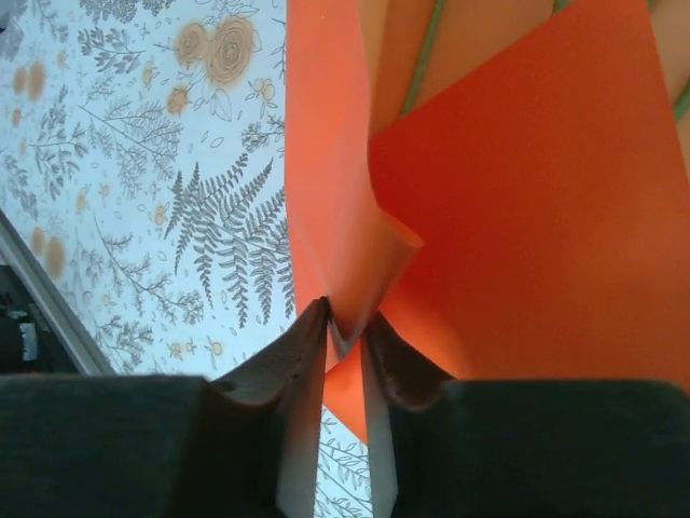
i need the depth for point <549, 97>

Somewhere near 5.7 inches.

which is nearer, point <192, 328> or point <542, 370>

Point <542, 370> is closer to the camera.

Pick the farther one: point <431, 144> or point <666, 335>.

Point <431, 144> is further.

From this vantage point, how far off is point <467, 122>?

6.3 inches, roughly.

